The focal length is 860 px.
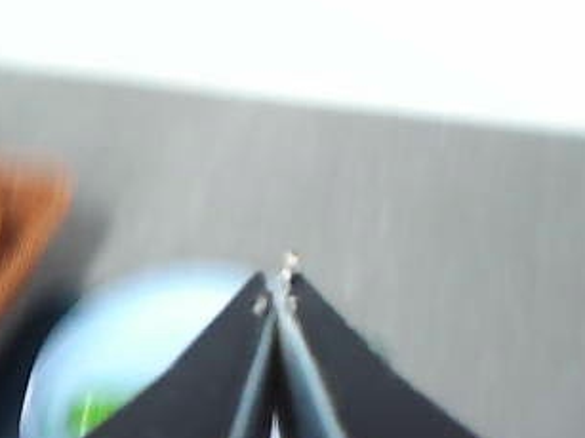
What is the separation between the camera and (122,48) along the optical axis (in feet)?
2.90

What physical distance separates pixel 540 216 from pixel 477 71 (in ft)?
0.55

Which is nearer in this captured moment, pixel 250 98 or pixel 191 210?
pixel 191 210

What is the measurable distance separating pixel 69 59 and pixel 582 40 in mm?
519

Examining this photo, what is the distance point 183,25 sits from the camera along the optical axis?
852 millimetres

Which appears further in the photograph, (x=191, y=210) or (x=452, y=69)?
(x=452, y=69)

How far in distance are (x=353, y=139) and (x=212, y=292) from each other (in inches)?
10.05

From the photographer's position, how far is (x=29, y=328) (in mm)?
627

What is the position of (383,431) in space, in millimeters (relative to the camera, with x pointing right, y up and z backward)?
(9, -20, -86)

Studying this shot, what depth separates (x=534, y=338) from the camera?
627 mm

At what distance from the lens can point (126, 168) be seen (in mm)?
781

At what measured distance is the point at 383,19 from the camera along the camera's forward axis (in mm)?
806

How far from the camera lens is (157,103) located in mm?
861

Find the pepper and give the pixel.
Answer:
(92, 414)

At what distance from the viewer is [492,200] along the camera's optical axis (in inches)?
29.49

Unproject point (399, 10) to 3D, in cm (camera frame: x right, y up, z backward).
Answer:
(10.1, 19.7, -79.7)

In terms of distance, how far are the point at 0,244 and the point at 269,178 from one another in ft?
0.77

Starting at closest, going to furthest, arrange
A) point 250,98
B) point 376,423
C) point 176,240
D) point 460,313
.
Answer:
point 376,423, point 460,313, point 176,240, point 250,98

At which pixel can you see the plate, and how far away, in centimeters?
[126, 341], 60.1 centimeters
